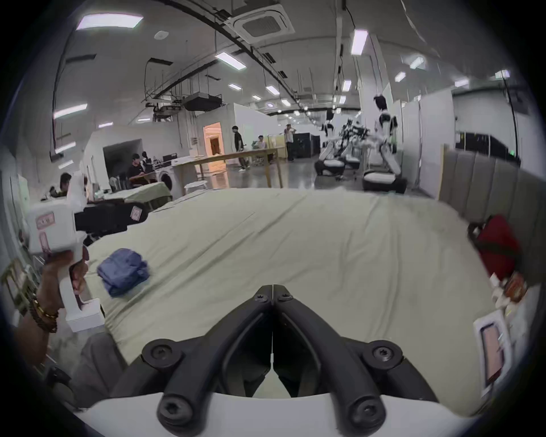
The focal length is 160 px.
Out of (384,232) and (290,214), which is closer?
(384,232)

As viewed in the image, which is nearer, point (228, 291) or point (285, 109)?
point (228, 291)

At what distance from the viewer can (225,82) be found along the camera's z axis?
19.002 feet

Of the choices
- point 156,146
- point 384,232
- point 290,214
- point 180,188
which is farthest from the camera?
point 156,146

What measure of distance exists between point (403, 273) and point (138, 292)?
0.690 metres

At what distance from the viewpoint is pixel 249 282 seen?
13.92 inches

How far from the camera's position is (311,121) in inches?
270.71

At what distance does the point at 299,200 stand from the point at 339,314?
0.649 metres

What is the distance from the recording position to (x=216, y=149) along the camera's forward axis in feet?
22.910

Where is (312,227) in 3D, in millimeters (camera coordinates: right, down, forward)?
(141, 32, 565)

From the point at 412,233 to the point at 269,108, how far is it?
8632 mm

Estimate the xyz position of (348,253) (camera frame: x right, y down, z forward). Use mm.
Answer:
(211, 98, 413)

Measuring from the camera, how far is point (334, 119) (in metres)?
3.155

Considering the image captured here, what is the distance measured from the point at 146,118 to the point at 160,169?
5428 millimetres

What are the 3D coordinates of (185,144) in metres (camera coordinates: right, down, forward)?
(-4.247, -3.605, 6.524)

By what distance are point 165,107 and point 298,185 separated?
6929 mm

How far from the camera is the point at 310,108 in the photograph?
6.772 m

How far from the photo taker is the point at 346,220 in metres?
0.592

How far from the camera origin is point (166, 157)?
19.229 ft

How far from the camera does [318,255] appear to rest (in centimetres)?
42.4

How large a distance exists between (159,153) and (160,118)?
1774mm

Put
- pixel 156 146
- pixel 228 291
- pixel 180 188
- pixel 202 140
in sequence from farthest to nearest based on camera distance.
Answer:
pixel 202 140 > pixel 156 146 > pixel 180 188 > pixel 228 291

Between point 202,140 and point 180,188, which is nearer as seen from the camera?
point 180,188
